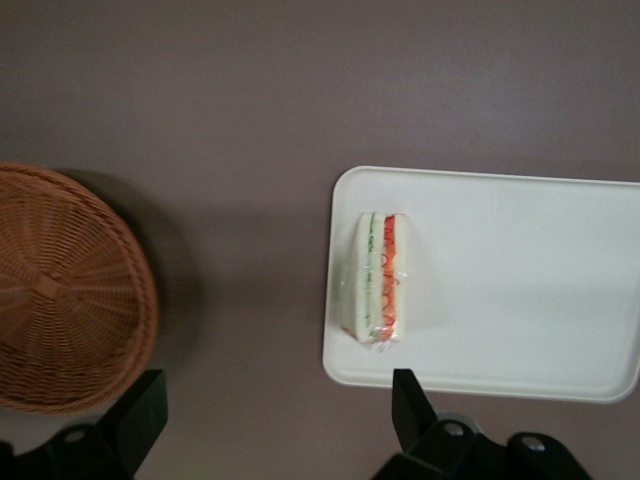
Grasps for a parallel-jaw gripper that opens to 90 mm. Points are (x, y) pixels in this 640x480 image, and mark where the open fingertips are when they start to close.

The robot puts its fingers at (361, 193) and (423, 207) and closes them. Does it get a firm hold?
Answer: No

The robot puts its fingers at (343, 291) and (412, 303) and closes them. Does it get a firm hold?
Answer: Yes

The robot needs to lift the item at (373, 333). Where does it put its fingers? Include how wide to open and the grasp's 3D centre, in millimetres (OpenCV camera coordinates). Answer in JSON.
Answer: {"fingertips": [[345, 276], [411, 280]], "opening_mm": 75, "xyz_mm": [62, 38, 436]}

